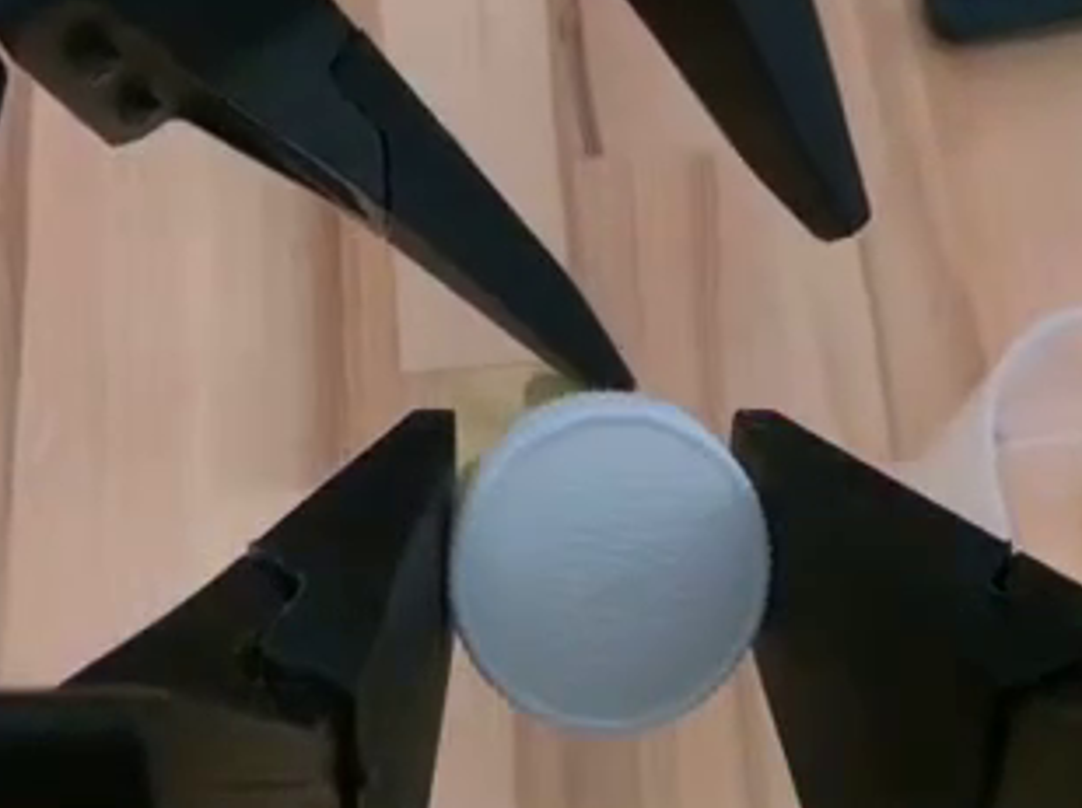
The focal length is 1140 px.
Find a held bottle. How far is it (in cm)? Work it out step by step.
Pixel: (604, 568)
Endpoints: (611, 393), (611, 732)
Size in pixels = 732 - 393 = 339 px
Real size ≈ 2.6 cm
Distance from the camera = focal length * real size / size in pixels = 1140 * 2.6 / 339 = 8.7 cm
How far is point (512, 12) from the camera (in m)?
0.301
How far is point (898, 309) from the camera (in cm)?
27.1
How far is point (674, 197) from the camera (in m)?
0.282
